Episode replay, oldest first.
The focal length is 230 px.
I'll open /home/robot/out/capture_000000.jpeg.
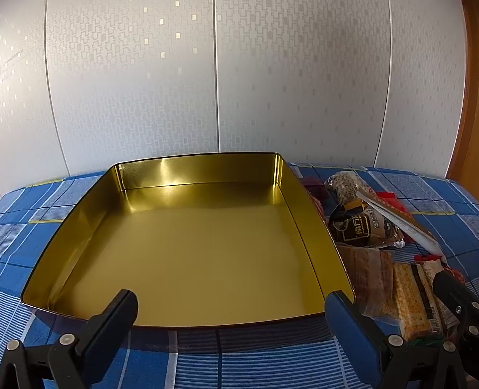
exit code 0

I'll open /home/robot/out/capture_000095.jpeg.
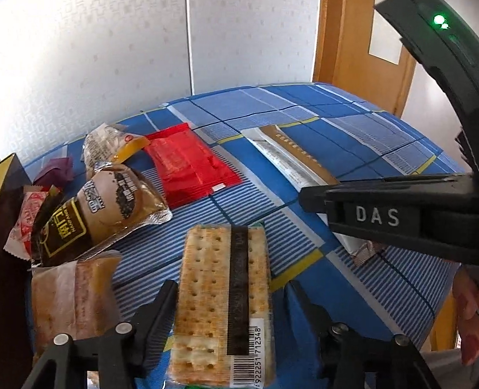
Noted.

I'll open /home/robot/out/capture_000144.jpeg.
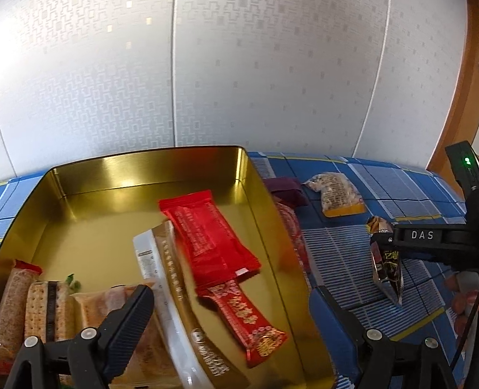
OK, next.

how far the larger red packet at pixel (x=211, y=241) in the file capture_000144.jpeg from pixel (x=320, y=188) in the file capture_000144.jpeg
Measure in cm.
17.0cm
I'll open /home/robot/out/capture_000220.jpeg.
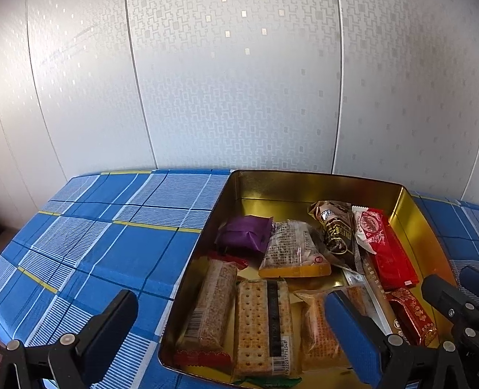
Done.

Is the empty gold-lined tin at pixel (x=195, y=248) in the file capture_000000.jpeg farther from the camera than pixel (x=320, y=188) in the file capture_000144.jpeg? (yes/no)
no
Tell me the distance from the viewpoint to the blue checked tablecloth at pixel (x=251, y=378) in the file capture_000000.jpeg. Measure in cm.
12.0cm
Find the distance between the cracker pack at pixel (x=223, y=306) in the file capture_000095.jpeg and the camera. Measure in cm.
9.4cm
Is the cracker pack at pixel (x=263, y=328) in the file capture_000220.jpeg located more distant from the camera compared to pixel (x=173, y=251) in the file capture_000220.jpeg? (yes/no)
no
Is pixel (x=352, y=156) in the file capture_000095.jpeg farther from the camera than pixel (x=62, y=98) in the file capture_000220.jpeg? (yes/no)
no
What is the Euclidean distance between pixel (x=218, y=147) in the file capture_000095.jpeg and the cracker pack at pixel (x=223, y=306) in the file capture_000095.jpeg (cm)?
17.2cm
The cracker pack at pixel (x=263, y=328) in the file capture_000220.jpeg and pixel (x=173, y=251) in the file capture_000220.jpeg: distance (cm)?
16.0cm
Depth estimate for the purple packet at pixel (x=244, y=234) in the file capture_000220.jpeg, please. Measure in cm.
24.5cm
